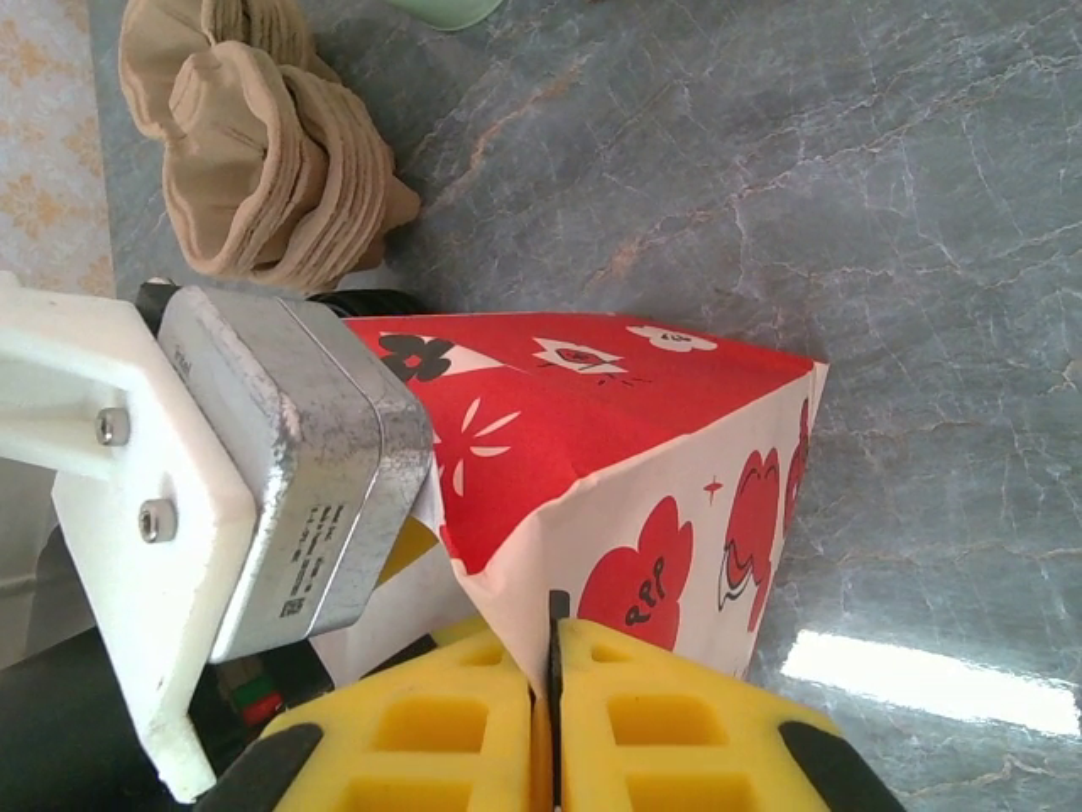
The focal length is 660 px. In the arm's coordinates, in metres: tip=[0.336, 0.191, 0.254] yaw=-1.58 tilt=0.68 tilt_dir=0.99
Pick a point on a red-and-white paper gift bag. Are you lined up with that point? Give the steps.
Red-and-white paper gift bag: pixel (621, 457)
Where the gripper would land, going straight down: (644, 583)
Error right in the picture ≈ 0.001 m
Error up in the picture ≈ 0.024 m
Picture right, in the arm's axes = (cos(yaw), sin(yaw)) = (cos(-1.58), sin(-1.58)) = (-0.009, -1.000)
Picture up, in the arm's axes = (-sin(yaw), cos(yaw)) = (1.000, -0.009)
Move = error right · picture right + error up · picture up = 0.001 · (-0.009, -1.000) + 0.024 · (1.000, -0.009) = (0.024, -0.001) m
Target = tip + move = (0.336, 0.191) + (0.024, -0.001) = (0.360, 0.190) m
Length of the move = √(0.024² + (-0.001)²) = 0.024 m
Lined up (within 0.02 m)? 0.024 ≥ 0.02, so no
